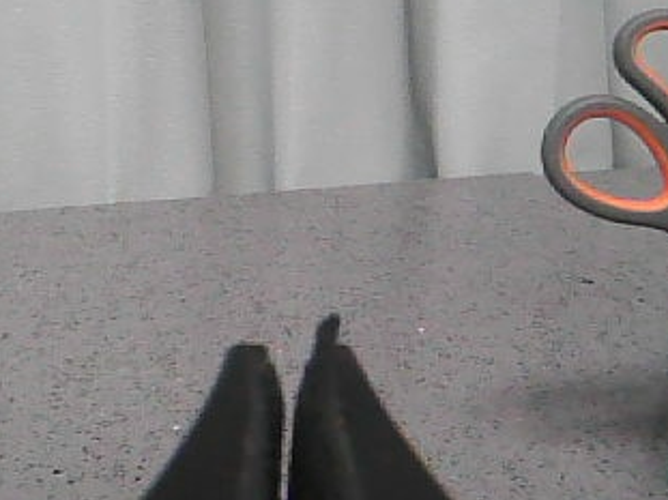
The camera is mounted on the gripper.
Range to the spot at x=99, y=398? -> 46.0 cm from the camera.
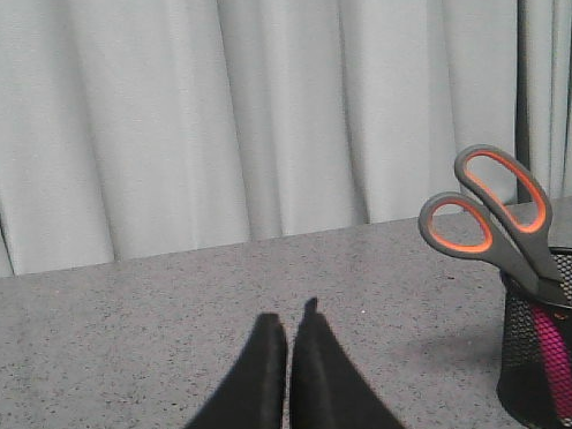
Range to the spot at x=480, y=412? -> 39.3 cm from the camera.
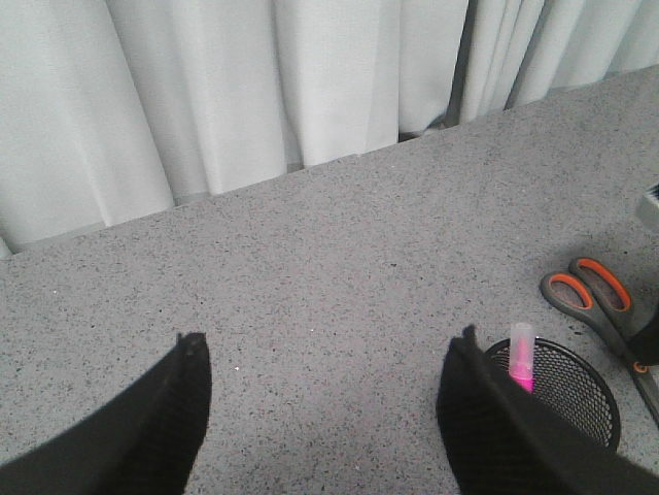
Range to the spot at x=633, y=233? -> 55.4 cm from the camera.
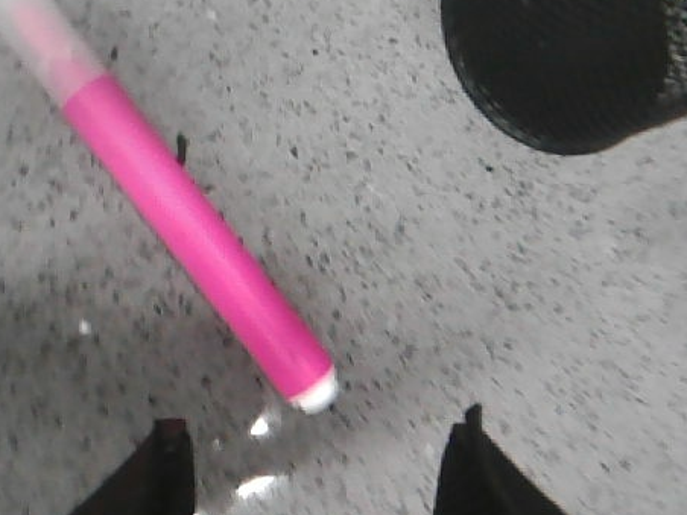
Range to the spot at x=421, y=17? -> 22.9 cm from the camera.
